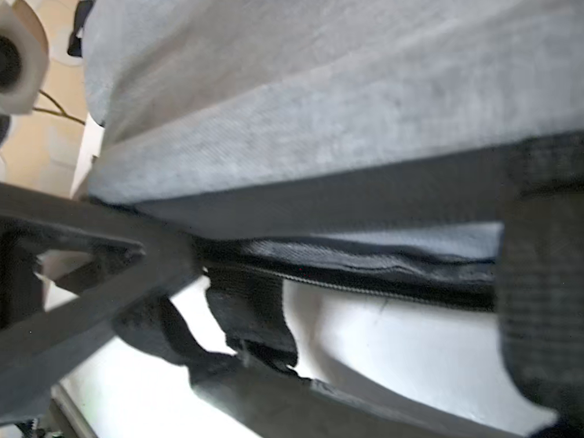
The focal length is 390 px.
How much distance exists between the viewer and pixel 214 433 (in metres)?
0.227

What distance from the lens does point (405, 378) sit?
15.2 centimetres

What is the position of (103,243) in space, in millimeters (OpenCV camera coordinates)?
(-65, 8, 138)

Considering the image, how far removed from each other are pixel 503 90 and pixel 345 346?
5.56 inches

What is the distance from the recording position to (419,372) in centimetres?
14.9

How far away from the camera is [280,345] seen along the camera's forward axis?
6.23 inches

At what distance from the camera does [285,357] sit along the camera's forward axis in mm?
163

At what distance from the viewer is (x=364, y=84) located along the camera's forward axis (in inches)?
2.69

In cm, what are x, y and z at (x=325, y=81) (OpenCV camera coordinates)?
(0.7, -2.4, 7.4)

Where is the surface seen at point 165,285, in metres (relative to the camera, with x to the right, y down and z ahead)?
(-0.043, 0.022, 0.137)

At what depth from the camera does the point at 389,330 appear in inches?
6.39

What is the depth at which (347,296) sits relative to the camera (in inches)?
7.14

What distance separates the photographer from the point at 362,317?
0.569 feet

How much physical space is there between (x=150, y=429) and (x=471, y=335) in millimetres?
242
